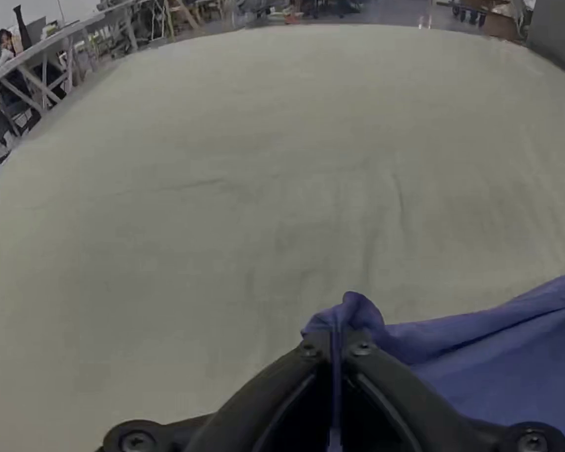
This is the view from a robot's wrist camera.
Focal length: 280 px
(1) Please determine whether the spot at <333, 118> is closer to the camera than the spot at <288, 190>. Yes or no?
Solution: No.
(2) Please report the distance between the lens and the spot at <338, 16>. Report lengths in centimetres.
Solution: 335.8cm.
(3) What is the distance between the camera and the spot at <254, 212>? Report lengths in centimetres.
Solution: 31.4cm.
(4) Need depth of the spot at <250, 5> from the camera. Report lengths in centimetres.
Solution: 246.0cm.
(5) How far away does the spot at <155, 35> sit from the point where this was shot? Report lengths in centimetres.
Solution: 367.0cm.
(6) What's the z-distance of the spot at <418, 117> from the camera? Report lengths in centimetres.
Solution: 40.2cm.
